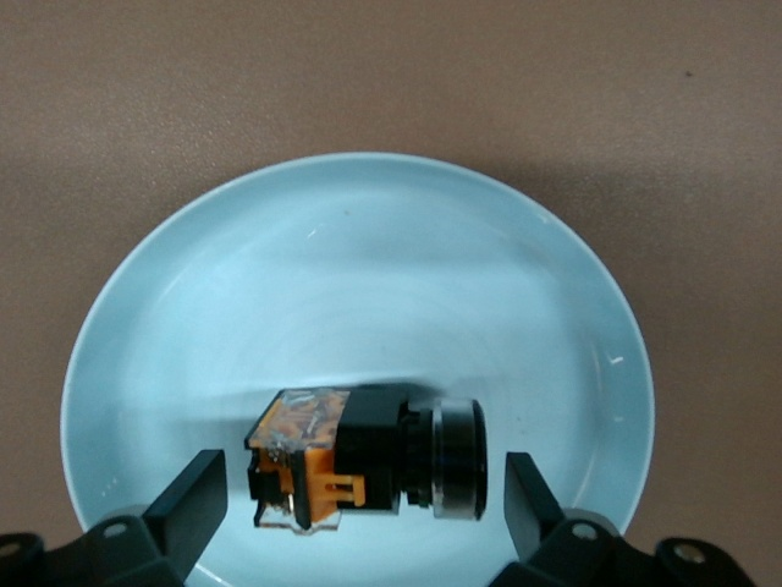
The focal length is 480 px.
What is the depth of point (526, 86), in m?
0.147
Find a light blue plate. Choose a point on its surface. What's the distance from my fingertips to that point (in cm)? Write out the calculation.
Where the fingertips would meet: at (365, 478), depth ≈ 16.4 cm
Light blue plate: at (359, 268), depth ≈ 14.9 cm
Forward = object depth − fingertip depth = 14.9 − 16.4 = -1.5 cm
Right of the fingertips ≈ -0.1 cm
Down from the fingertips ≈ -7.2 cm
Total distance = √(forward² + right² + down²) = √((-1.5)² + (-0.1)² + (-7.2)²) = 7.4 cm
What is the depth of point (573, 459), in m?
0.168
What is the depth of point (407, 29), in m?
0.141
